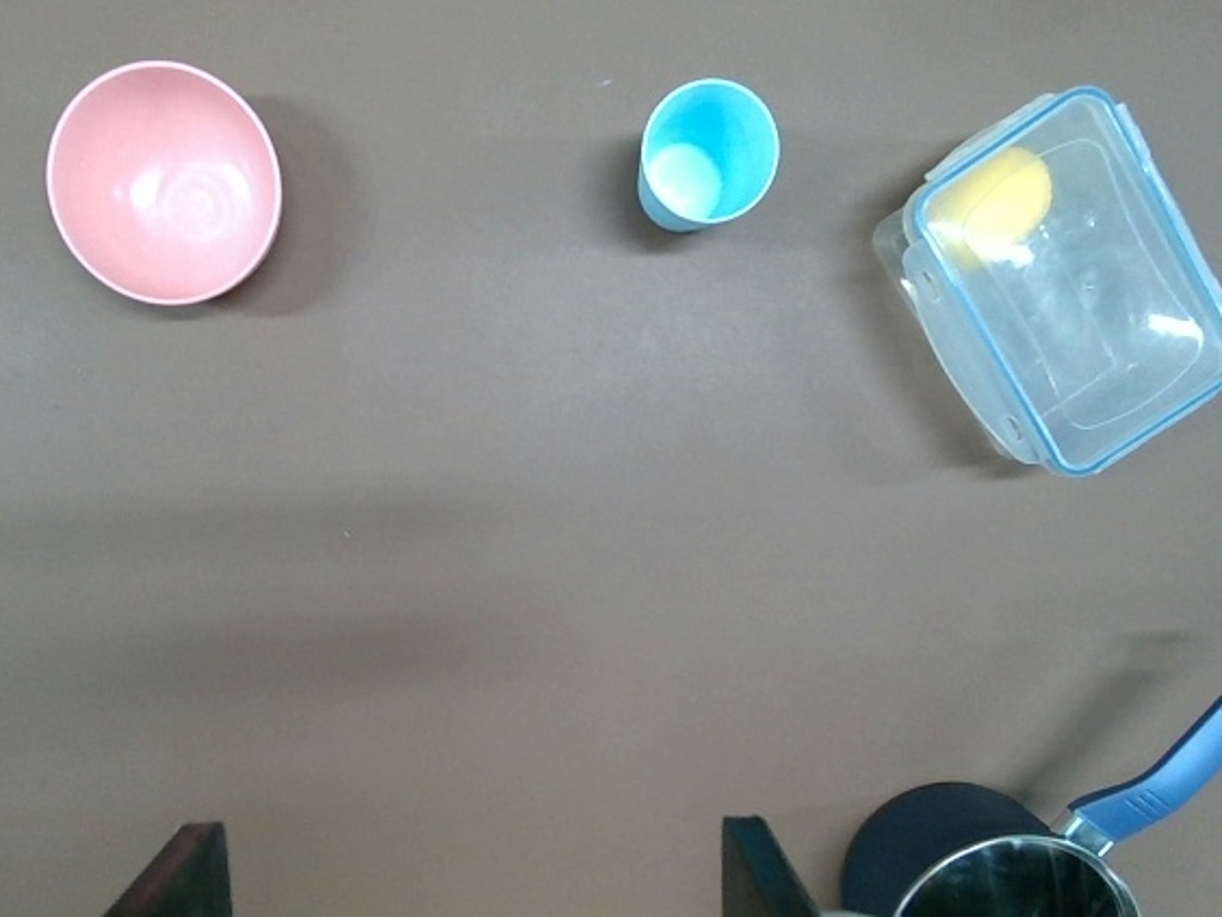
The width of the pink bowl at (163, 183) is 13.4 cm.
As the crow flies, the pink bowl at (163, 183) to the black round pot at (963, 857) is 65.7 cm.
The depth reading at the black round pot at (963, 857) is 52.8 cm.
